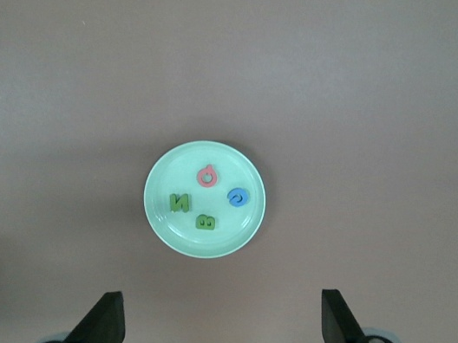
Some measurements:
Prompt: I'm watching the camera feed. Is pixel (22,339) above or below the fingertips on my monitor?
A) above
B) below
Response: B

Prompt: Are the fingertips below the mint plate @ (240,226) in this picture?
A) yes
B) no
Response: A

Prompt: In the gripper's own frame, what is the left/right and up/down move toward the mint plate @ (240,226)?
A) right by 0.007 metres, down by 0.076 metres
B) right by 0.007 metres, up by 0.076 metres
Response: A

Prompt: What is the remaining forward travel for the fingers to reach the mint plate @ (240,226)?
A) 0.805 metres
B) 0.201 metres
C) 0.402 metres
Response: C

